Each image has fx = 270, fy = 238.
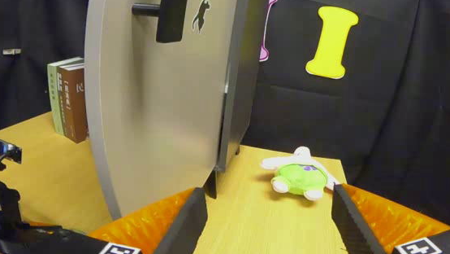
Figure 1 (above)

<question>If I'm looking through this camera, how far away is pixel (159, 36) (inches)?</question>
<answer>6</answer>
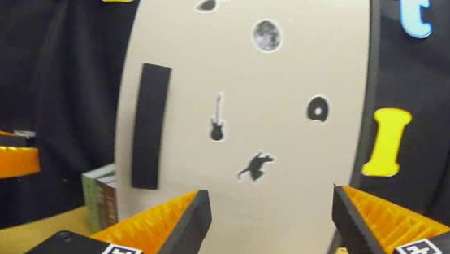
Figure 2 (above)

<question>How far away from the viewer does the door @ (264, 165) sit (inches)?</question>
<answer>13</answer>
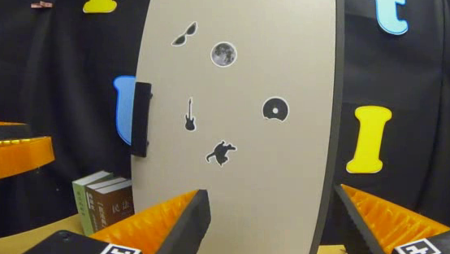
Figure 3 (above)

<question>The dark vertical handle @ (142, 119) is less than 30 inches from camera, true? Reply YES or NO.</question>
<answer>YES</answer>
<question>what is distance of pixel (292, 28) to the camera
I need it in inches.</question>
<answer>15</answer>
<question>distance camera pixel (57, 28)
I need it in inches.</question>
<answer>33</answer>
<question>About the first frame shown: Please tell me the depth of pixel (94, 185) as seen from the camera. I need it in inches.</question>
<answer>24</answer>
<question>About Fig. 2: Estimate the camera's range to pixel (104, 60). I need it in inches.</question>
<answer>33</answer>
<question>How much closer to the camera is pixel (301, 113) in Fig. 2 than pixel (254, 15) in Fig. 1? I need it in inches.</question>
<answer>6</answer>
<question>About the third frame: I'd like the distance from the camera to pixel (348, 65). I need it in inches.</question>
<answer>32</answer>
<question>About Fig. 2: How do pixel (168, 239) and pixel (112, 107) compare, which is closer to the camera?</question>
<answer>pixel (168, 239)</answer>
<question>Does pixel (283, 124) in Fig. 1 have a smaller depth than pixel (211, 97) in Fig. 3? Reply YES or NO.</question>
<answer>NO</answer>
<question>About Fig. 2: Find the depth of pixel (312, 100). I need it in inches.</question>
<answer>13</answer>
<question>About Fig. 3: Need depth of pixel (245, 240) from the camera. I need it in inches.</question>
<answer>17</answer>
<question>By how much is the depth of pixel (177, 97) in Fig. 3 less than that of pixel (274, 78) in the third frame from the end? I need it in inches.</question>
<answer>19</answer>
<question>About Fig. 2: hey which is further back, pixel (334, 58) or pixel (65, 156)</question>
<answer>pixel (65, 156)</answer>
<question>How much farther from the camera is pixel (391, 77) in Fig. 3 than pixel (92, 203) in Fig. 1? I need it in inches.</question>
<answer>10</answer>
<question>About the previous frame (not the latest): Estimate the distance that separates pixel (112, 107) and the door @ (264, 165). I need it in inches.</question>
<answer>27</answer>
